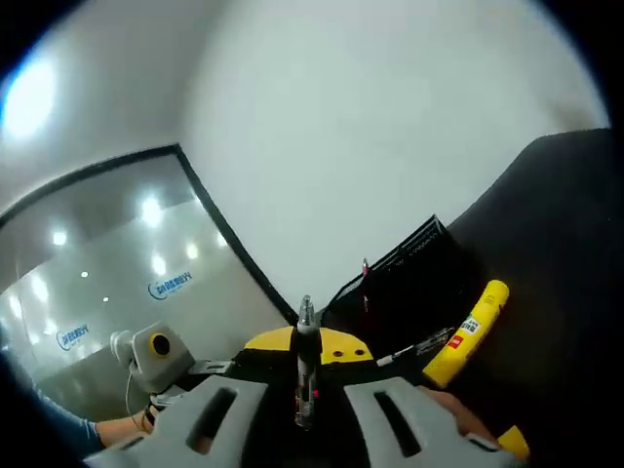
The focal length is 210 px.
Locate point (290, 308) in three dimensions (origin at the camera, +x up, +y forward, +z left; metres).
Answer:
(-0.407, 1.064, 0.108)

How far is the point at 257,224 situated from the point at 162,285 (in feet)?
1.900

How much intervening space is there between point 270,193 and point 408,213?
56.4 centimetres

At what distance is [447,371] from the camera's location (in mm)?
113

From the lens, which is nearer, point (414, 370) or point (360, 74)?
point (414, 370)

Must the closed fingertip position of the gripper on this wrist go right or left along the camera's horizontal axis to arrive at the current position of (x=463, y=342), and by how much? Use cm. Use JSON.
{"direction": "right", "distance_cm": 12.0}

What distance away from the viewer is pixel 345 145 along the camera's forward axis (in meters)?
0.603

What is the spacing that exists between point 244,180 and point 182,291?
622mm

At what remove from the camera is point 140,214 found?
894 mm

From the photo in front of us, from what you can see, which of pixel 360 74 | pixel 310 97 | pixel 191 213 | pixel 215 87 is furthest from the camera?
pixel 191 213

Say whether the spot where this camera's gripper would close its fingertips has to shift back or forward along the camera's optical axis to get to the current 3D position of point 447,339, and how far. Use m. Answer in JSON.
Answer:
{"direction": "forward", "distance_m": 0.039}

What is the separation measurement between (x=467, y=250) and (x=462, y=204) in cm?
24.0

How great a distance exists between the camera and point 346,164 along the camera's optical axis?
625mm

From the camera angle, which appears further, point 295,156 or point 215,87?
point 215,87

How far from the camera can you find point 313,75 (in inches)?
21.96

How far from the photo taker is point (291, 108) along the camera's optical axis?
0.660 metres

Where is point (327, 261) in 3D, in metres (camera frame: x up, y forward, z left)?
(-0.111, 0.810, -0.068)

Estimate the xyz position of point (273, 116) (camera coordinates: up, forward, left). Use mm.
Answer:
(467, 716, 145)

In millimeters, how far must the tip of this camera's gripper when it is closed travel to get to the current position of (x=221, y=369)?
148

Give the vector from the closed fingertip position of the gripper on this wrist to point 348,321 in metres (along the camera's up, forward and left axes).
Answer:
(-0.097, 0.204, -0.056)

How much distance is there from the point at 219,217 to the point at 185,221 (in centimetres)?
21.7

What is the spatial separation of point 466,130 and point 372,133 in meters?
0.281

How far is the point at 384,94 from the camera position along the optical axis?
467 millimetres

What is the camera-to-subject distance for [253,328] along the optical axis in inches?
36.60

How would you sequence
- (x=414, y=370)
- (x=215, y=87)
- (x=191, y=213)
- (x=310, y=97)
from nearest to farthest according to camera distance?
1. (x=414, y=370)
2. (x=310, y=97)
3. (x=215, y=87)
4. (x=191, y=213)

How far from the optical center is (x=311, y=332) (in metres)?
0.109

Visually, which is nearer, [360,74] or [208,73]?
[360,74]
